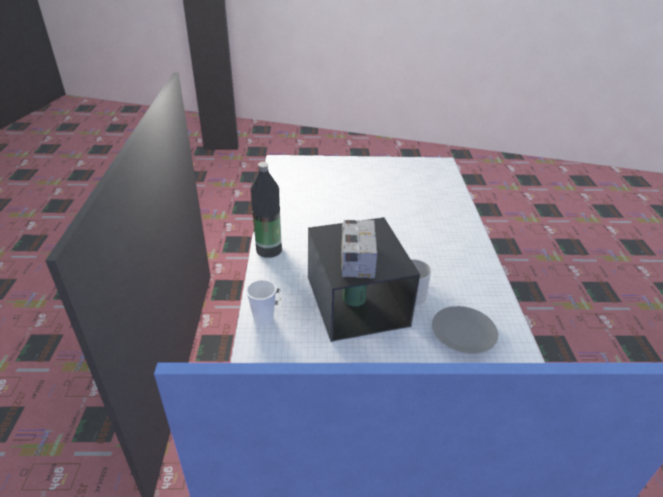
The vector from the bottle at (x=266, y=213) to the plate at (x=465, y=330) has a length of 0.66 m.
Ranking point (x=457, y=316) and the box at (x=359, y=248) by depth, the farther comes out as point (x=457, y=316).
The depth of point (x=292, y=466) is 0.86 m.
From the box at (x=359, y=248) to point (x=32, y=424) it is 1.52 m.
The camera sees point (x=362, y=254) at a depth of 1.23 m.
